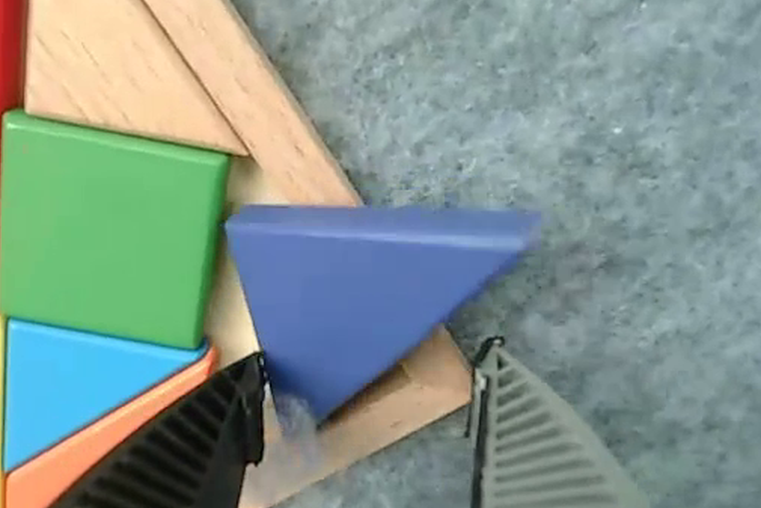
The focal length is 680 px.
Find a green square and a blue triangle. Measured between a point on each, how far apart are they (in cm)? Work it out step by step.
Green square: pixel (110, 214), depth ~ 11.0 cm
Blue triangle: pixel (348, 285), depth ~ 10.6 cm
Offset across the image ~ 4.0 cm
Depth offset = 11.0 - 10.6 = 0.4 cm
Total distance = sqrt(offset across the image**2 + depth offset**2) = sqrt(4.0**2 + 0.4**2) = 4.0 cm
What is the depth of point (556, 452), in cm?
9.4
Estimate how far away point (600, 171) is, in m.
0.113
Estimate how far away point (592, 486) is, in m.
0.088
